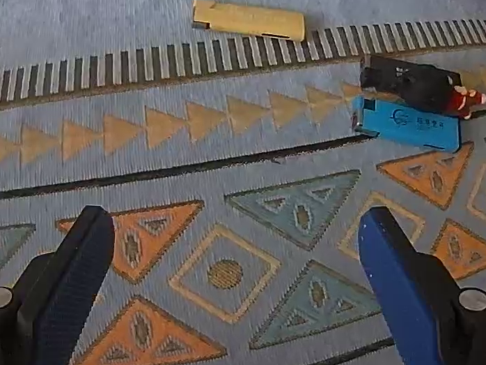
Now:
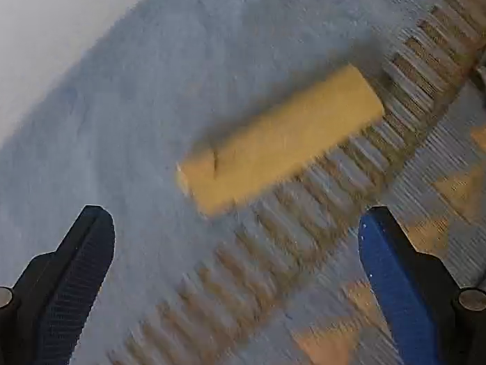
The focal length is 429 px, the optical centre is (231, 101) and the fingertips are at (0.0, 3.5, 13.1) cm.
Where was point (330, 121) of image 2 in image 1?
[274, 26]
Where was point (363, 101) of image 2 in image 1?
[295, 29]
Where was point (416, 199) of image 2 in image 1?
[292, 85]
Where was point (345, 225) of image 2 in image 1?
[250, 72]
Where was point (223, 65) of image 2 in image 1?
out of view
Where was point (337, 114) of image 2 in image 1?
[278, 25]
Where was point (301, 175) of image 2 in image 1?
[246, 38]
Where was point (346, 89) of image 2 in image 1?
[291, 17]
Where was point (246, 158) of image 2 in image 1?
[226, 12]
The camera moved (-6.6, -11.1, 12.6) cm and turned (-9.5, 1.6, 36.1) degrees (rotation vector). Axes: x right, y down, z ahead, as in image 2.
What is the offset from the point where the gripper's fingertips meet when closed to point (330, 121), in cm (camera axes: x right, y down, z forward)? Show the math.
Same point in image 1: (274, 26)
Lens distortion: small
Corrected for the turn = (274, 26) rotated by (9.5, -1.6, -36.1) degrees = (187, -53)
Shift in y = -53 - 121 = -174 px
Pixels from centre = -53 - 101 = -154 px
Depth = (focal length · move down - pixels from centre · move ahead) / shift = (429 · (-11.1) - (-154) · 12.6) / (-174) = (-4761.9 - (-1940.4)) / (-174) = -2821.5 / (-174) = 16.2 cm
Right of the camera = (x - centre x) · depth / focal length = (330 - 231) · 16.2 / 429 = 3.7 cm
Down from the camera = (y - centre y) · depth / focal length = (121 - 101) · 16.2 / 429 = 0.8 cm
From the fingertips = (right, down, depth) - fingertips = (3.7, 0.8, 16.2) - (0.0, 3.5, 13.1) = (3.7, -2.7, 3.1) cm
Between the fingers? no
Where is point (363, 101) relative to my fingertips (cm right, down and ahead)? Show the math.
Same point in image 1: (295, 29)
Lens distortion: small
Corrected for the turn = (295, 29) rotated by (9.5, -1.6, -36.1) degrees = (207, -64)
Shift in y = -64 - 101 = -165 px
Pixels from centre = -64 - 101 = -165 px
Depth = (focal length · move down - pixels from centre · move ahead) / shift = (429 · (-11.1) - (-165) · 12.6) / (-165) = (-4761.9 - (-2079)) / (-165) = -2682.9 / (-165) = 16.3 cm
Right of the camera = (x - centre x) · depth / focal length = (363 - 231) · 16.3 / 429 = 5.0 cm
Down from the camera = (y - centre y) · depth / focal length = (101 - 101) · 16.3 / 429 = 0.0 cm
From the fingertips = (right, down, depth) - fingertips = (5.0, 0.0, 16.3) - (0.0, 3.5, 13.1) = (5.0, -3.5, 3.2) cm
Between the fingers? no
